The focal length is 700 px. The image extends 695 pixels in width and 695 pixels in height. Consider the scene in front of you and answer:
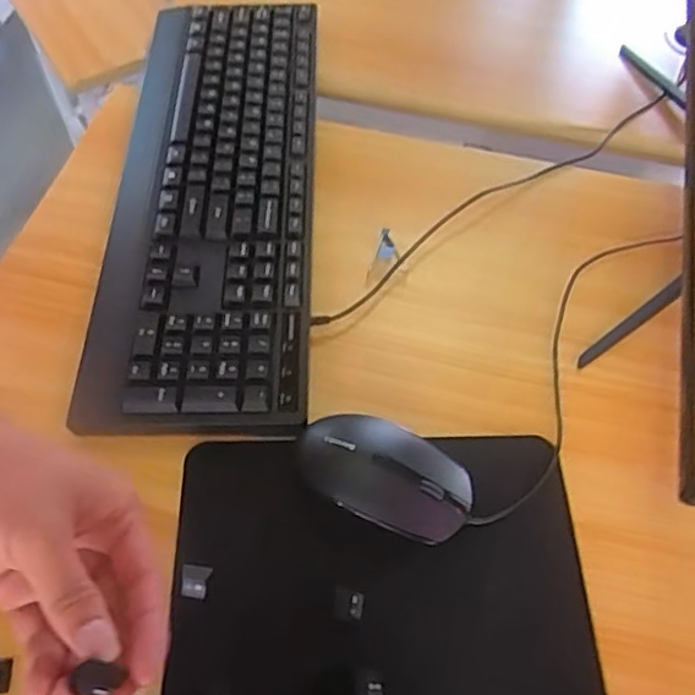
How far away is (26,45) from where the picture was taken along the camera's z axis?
1598 millimetres

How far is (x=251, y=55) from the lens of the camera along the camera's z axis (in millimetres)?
617

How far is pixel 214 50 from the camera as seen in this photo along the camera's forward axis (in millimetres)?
621

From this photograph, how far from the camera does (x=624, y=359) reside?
0.489m

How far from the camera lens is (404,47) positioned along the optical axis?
66.8cm

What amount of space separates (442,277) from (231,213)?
0.164m

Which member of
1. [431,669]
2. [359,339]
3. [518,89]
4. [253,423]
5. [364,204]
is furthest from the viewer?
[518,89]

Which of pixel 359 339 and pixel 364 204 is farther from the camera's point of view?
pixel 364 204

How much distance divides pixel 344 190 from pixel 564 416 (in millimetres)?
246

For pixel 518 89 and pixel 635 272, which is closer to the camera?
pixel 635 272

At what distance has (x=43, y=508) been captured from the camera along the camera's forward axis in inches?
11.02

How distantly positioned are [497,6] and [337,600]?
0.614 m

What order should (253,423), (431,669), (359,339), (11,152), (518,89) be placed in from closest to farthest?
(431,669) < (253,423) < (359,339) < (518,89) < (11,152)

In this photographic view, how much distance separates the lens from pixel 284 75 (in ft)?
1.982

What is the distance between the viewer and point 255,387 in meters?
0.448

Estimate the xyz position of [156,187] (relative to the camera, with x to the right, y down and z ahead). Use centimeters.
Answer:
(-14.8, -12.3, 54.1)

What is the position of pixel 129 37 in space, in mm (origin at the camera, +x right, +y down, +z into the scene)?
(-387, -549, 1242)

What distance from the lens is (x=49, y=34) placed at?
3.868 ft

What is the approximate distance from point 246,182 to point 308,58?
157 millimetres

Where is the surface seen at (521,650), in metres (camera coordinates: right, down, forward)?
(0.098, 0.170, 0.393)

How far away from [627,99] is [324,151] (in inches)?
10.90

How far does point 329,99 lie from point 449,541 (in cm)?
42.7
